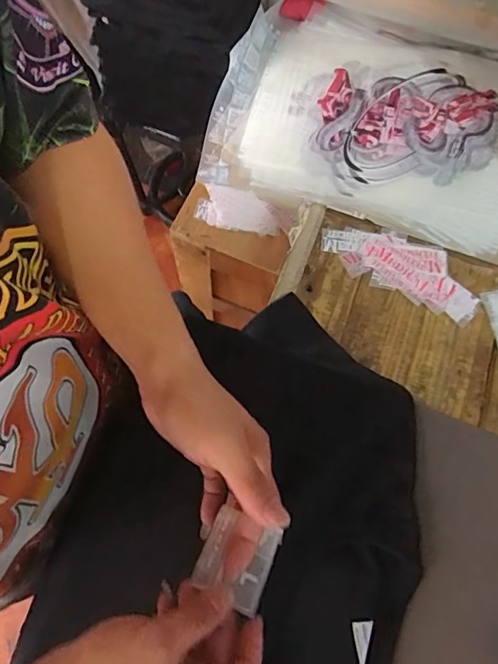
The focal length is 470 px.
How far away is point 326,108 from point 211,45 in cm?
23.1

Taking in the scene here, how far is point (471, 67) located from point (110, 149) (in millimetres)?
835

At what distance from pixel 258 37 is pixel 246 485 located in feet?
2.73

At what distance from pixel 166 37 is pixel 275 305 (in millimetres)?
545

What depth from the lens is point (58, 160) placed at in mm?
314

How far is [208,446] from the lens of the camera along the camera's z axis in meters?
0.31

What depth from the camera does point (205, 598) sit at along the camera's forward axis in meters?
0.32

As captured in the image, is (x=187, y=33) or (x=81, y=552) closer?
(x=81, y=552)

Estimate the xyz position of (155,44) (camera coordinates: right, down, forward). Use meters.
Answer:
(-0.174, -0.536, 0.820)

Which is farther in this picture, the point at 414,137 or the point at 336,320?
the point at 414,137

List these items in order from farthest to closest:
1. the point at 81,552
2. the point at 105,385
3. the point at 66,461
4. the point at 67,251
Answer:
the point at 81,552 → the point at 105,385 → the point at 66,461 → the point at 67,251

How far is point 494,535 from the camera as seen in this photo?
440 millimetres

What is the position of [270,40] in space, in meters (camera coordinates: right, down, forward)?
(0.043, -0.591, 0.890)

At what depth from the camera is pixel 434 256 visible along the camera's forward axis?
0.65 m

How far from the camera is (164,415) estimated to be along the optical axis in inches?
12.38

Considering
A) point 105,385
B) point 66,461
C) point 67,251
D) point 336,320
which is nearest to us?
point 67,251

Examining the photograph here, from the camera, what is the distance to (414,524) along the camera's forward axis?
41.2cm

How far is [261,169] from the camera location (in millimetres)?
790

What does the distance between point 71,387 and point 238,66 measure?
70.2 cm

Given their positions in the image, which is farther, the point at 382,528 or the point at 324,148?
the point at 324,148

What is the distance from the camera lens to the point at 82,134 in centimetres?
32.2

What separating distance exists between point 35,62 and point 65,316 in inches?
6.40

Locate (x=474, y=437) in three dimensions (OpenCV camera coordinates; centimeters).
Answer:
(21.1, 9.5, 45.8)
